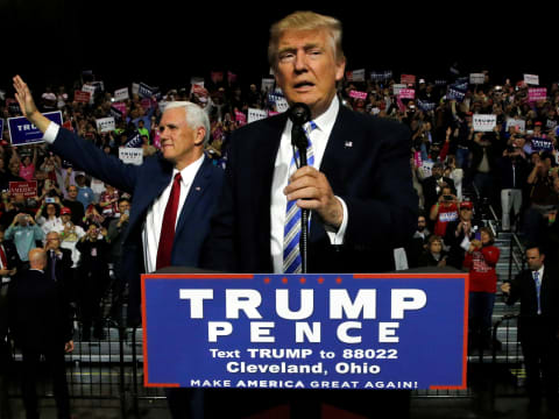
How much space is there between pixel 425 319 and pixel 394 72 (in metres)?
28.4

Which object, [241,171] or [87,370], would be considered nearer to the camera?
[241,171]

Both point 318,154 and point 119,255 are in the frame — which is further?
point 119,255

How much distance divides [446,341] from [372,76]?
2295 cm

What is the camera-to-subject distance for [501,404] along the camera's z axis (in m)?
8.64

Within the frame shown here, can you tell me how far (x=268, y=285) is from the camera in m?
1.82

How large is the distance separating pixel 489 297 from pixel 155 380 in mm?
8589

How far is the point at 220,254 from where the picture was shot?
246cm

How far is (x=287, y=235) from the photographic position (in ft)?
7.36

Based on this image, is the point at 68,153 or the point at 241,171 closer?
the point at 241,171

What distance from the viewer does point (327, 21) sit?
2268 mm

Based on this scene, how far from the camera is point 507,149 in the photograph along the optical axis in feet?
44.6

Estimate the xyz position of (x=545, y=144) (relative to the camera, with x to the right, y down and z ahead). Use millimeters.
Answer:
(5597, -1360, 13487)

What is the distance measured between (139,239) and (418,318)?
263 centimetres

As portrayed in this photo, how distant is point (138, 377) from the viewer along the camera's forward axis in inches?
380

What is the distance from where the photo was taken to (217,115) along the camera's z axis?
18465 mm

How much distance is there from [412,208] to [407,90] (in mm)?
17607

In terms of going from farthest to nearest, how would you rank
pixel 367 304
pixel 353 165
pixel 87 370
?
pixel 87 370, pixel 353 165, pixel 367 304

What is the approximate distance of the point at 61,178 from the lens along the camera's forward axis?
1377 centimetres

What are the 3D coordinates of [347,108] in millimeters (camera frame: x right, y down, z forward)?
(257, -380, 2415)

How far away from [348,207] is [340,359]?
45 cm

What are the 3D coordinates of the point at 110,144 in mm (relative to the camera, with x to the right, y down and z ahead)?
(-3986, -1520, 15063)

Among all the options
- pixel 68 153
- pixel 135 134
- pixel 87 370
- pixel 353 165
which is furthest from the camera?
pixel 135 134
